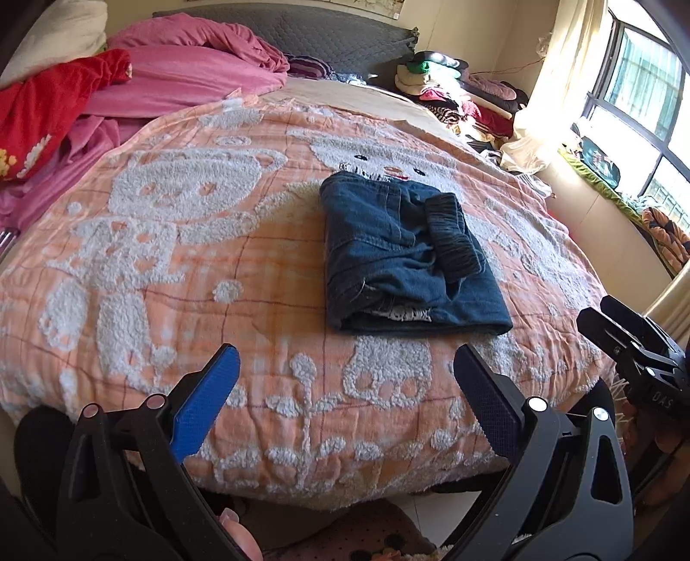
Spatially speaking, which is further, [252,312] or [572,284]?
[572,284]

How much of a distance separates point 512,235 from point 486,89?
1837 millimetres

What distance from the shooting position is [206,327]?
17.5 centimetres

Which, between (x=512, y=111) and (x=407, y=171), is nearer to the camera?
(x=407, y=171)

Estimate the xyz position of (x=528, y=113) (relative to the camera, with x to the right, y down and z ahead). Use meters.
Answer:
(1.388, -1.213, 1.353)

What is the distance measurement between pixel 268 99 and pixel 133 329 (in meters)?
0.847

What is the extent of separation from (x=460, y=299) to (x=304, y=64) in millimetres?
1849

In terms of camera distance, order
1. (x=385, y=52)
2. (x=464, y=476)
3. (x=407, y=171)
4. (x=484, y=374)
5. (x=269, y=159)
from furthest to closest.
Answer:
1. (x=385, y=52)
2. (x=407, y=171)
3. (x=269, y=159)
4. (x=464, y=476)
5. (x=484, y=374)

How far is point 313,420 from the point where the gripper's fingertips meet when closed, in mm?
73

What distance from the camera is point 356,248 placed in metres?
0.187

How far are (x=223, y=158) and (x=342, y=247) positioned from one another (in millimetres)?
266

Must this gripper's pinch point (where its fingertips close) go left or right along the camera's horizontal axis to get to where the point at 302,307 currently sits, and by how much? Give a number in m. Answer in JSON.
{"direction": "left", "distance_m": 0.032}

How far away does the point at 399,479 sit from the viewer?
0.538ft

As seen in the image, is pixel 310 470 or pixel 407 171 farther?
pixel 407 171

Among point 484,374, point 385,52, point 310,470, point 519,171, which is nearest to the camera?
point 484,374

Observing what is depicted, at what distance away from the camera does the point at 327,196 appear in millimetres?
242

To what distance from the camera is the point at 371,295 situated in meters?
0.169

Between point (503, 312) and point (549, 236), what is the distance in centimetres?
36.5

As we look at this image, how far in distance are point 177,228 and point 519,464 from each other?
30.1 cm

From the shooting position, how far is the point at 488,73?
1581 mm

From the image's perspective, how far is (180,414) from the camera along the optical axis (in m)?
0.061

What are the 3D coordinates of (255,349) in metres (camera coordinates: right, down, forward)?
(-0.063, 0.052, 0.175)

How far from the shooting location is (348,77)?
1537 mm

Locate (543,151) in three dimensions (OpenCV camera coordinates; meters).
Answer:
(1.383, -0.862, 1.309)

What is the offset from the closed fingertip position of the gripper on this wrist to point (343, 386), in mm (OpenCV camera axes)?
(0, 44, 46)

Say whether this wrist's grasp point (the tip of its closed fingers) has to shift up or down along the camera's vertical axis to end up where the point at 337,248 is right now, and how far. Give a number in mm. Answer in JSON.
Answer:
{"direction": "up", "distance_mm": 54}

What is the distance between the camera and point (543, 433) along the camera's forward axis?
0.158 feet
